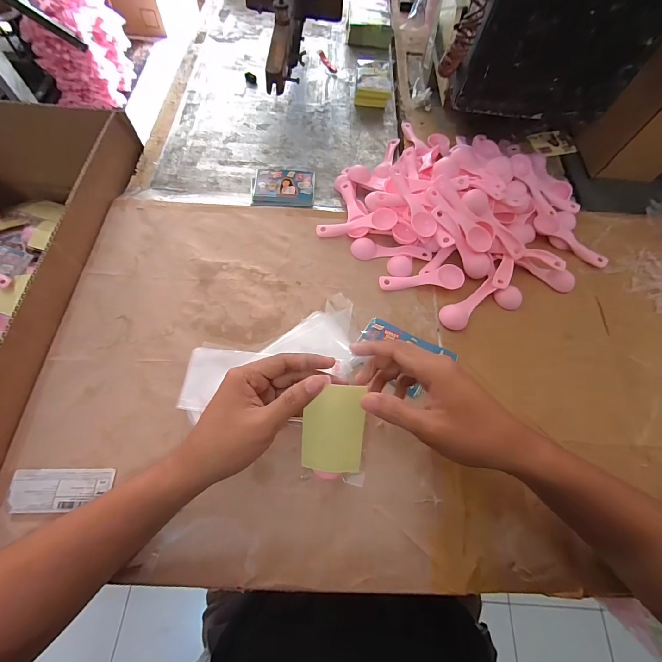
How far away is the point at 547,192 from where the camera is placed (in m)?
0.49

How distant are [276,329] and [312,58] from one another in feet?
2.10

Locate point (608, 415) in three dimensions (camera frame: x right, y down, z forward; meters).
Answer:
(0.329, 0.100, 0.371)

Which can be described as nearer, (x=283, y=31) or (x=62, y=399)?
(x=62, y=399)

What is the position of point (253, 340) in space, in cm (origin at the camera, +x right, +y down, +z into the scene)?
(-9.5, 1.2, 38.4)

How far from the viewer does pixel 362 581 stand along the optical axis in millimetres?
299

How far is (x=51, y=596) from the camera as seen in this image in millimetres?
239

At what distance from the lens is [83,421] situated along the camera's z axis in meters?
0.34

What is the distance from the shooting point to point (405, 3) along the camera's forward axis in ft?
2.50

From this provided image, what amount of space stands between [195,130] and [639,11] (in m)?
0.60

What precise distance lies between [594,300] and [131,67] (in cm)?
286.3

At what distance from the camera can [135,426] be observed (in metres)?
0.34

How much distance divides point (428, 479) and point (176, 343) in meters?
0.33

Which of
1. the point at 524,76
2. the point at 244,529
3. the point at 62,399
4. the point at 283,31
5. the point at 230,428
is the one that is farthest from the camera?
the point at 283,31

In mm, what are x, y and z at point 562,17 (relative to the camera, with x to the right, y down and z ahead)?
(247, -335, 333)

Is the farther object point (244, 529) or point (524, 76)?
point (524, 76)

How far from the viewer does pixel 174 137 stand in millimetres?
539

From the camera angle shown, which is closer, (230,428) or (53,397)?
(230,428)

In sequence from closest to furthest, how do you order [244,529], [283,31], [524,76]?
[244,529], [524,76], [283,31]

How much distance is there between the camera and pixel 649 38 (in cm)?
34.5

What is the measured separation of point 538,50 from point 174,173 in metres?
0.52

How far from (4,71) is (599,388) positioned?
2544 mm

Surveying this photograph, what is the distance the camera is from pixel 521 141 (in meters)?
0.58
